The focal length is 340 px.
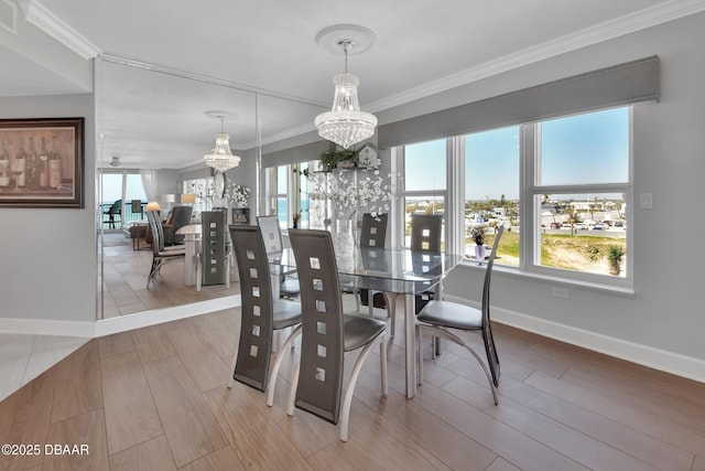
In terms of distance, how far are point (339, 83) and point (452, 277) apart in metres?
2.40

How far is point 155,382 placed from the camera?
7.43ft

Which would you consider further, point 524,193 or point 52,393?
point 524,193

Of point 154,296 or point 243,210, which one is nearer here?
point 154,296

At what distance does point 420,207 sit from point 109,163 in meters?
3.38

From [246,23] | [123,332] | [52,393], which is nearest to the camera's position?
[52,393]

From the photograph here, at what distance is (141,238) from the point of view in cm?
346

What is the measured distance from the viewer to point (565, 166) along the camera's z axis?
3000 mm

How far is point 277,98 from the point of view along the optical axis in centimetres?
420

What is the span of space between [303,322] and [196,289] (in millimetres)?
2382

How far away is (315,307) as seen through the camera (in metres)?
1.85

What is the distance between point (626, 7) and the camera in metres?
2.33

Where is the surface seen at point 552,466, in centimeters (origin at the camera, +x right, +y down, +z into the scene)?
(91, 105, 153)

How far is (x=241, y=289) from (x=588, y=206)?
292cm

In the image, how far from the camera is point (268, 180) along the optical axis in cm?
439

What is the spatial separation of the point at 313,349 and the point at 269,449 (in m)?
0.51

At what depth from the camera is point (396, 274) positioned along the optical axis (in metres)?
2.15

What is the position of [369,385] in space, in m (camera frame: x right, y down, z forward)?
(0.11, 0.99, 2.22)

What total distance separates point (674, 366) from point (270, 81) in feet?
14.2

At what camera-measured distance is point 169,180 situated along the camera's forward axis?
3.59m

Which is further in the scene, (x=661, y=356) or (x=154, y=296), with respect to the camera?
(x=154, y=296)

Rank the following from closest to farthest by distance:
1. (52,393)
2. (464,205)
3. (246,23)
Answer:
(52,393)
(246,23)
(464,205)

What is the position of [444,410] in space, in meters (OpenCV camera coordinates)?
(0.53, 1.01, 1.94)
